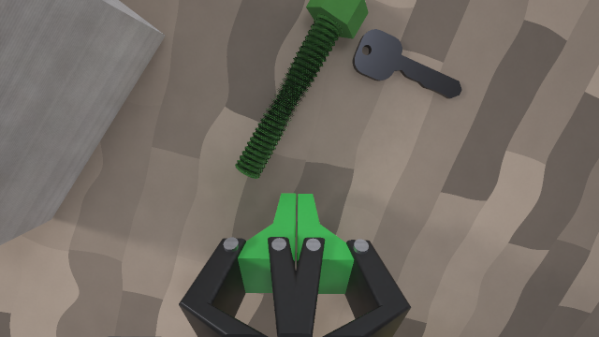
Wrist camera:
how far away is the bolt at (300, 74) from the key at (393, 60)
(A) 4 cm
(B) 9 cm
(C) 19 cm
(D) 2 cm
(A)
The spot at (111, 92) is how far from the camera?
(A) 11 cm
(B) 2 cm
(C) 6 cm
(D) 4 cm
(A)
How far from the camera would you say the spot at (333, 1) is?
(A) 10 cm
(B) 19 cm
(A)
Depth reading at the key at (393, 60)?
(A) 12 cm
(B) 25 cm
(A)
